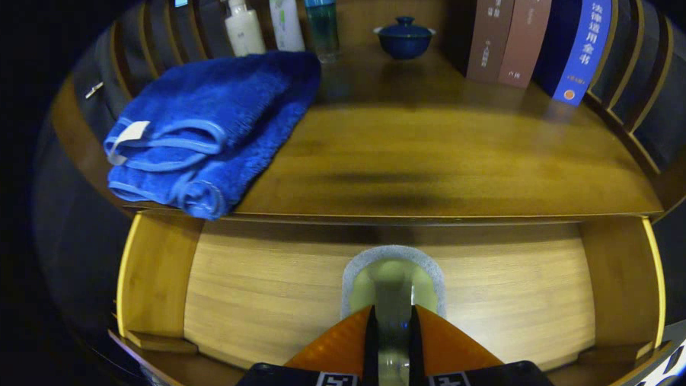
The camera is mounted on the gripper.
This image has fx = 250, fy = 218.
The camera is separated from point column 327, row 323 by 20.6 centimeters.
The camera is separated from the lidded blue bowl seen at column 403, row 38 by 22.5 centimeters.
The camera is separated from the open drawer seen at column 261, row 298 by 23.2 centimeters.
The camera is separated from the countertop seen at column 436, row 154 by 15.7 centimeters.
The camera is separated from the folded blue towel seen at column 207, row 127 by 13.2 centimeters.
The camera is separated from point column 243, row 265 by 25.9 centimeters.
